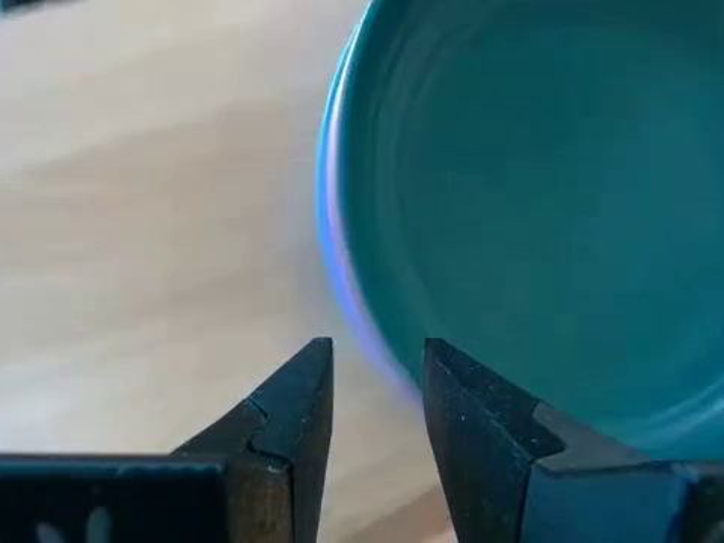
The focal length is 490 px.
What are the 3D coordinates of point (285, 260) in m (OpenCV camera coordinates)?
(-0.028, -0.004, 0.179)

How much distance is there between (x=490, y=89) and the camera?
0.162 meters

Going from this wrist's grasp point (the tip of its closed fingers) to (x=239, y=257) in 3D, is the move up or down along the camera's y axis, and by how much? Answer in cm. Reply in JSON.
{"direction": "up", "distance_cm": 2.5}

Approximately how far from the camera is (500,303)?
17.1 centimetres

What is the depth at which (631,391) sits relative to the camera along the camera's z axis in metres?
0.180

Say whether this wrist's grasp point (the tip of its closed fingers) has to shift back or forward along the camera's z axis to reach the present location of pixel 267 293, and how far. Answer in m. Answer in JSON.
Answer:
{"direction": "forward", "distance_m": 0.069}

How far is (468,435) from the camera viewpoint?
78 mm

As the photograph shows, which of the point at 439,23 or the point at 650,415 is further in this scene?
the point at 650,415

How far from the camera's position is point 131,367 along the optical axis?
17.0cm

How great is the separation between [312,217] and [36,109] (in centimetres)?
9.8

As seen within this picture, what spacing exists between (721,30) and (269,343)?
0.193 m

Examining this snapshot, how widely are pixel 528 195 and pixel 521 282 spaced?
0.030 meters

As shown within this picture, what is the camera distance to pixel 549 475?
57 mm

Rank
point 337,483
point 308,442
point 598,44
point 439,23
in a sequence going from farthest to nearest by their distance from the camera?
point 337,483
point 598,44
point 439,23
point 308,442

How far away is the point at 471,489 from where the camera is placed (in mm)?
78

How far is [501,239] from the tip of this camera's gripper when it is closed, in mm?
81

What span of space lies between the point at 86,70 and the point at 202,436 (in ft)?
0.484

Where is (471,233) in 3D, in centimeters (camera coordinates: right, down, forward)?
(3.7, -1.3, 16.7)

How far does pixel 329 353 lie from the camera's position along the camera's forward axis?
0.313 feet

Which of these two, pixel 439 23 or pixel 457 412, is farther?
pixel 439 23

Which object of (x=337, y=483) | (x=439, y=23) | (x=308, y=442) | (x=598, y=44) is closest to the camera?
(x=308, y=442)

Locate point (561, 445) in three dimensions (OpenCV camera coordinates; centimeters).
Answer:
(2.5, 2.2, 6.2)

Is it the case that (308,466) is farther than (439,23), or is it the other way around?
(439,23)

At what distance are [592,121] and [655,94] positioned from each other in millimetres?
26

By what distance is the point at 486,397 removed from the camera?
76 mm

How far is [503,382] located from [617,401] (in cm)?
12.1

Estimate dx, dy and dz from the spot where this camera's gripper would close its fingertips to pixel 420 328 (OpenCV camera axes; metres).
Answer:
(0.013, -0.002, 0.045)
